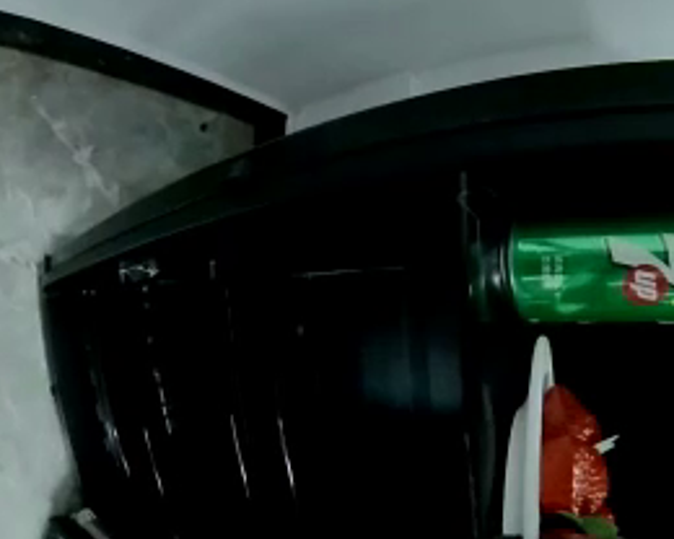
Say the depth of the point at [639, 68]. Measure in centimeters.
10.4 centimeters
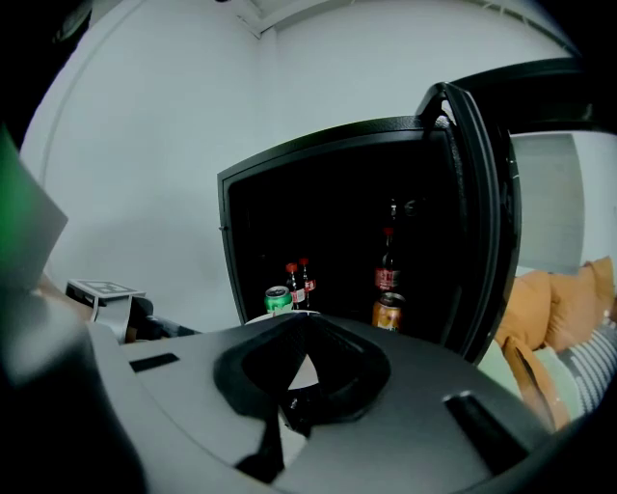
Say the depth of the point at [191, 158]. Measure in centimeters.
43.5 centimeters
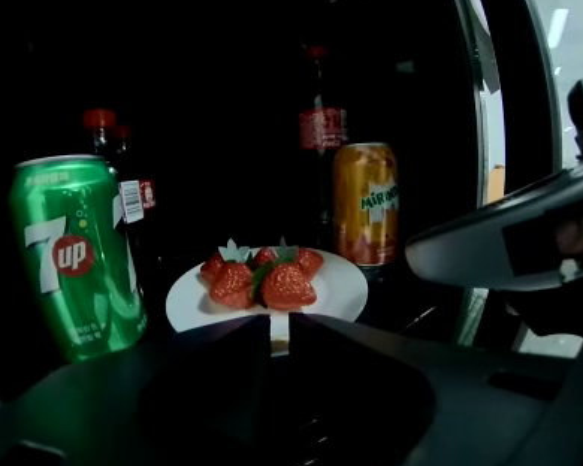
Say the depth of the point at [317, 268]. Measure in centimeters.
18.3 centimeters
